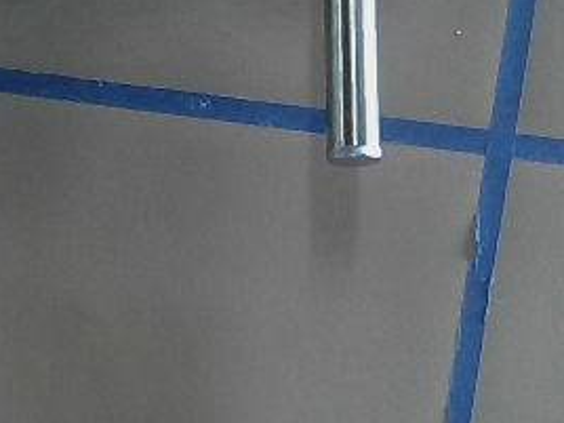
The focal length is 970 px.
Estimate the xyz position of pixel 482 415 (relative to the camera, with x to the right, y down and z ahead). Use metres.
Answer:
(0.080, 0.081, 0.390)

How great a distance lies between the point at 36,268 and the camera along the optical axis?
39.3cm

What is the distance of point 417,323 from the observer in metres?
0.391

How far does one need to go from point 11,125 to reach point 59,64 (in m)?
0.032

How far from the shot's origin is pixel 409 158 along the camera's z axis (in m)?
0.393

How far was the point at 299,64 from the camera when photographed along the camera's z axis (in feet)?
1.292

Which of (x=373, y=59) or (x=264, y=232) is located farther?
(x=264, y=232)

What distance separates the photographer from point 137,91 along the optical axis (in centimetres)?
39.4

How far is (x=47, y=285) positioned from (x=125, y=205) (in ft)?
0.151

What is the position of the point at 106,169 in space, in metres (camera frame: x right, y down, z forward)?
(-0.072, -0.017, 0.394)

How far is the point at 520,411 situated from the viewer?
0.389 m

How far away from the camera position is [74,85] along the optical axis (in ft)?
1.295

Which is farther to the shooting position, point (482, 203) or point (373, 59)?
point (482, 203)

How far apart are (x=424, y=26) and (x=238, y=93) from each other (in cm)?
7.8

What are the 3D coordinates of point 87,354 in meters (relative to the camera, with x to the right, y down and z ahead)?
(-0.080, 0.059, 0.392)

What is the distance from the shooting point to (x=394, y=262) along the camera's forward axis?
0.392 metres

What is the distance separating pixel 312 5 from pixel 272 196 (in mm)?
78

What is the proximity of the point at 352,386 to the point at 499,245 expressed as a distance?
8.1 centimetres

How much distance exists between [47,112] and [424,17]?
0.156 metres

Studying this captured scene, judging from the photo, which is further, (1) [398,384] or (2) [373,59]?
(1) [398,384]

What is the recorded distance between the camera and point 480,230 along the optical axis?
0.391 m
